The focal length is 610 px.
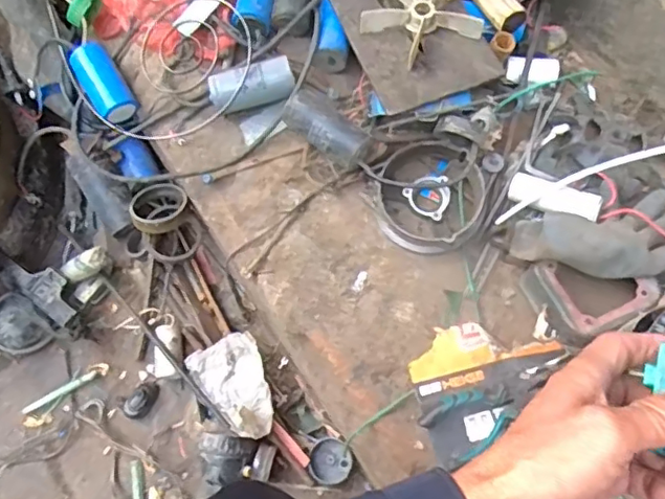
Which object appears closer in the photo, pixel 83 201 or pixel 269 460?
pixel 269 460

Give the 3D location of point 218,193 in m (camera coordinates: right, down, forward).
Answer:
(-0.147, -0.073, 0.772)

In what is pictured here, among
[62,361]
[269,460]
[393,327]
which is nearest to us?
[393,327]

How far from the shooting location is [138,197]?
86.2 centimetres

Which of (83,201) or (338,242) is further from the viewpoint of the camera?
(83,201)

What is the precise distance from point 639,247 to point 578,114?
0.21 m

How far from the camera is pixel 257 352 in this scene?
0.80 meters

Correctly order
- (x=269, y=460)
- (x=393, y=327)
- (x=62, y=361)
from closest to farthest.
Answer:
1. (x=393, y=327)
2. (x=269, y=460)
3. (x=62, y=361)

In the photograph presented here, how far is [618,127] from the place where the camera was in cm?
74.1

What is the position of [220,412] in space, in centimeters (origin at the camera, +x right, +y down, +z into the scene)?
(-14.5, 21.1, 78.2)

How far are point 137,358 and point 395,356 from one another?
0.38m

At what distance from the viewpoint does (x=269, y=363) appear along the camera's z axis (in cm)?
83.3

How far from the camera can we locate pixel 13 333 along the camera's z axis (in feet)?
2.69

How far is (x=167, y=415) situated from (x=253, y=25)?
0.54 meters

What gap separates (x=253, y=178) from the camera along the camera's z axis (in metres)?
0.75

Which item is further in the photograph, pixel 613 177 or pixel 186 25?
pixel 186 25

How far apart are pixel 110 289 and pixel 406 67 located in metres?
0.52

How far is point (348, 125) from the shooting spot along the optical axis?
0.69 m

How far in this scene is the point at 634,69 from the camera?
0.76 meters

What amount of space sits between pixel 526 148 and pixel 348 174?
0.714 ft

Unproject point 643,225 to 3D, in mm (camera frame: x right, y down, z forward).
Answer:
(332, -26, 653)

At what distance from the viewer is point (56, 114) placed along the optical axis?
916mm

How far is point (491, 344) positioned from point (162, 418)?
45.0cm
